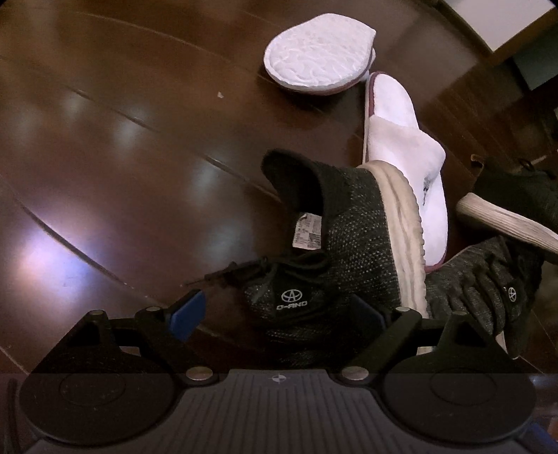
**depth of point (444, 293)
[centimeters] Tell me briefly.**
Looks like 21.6 centimetres.

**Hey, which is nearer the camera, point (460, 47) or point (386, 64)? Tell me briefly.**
That would be point (386, 64).

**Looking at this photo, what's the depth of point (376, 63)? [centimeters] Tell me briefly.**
Somewhere near 34.7 centimetres.

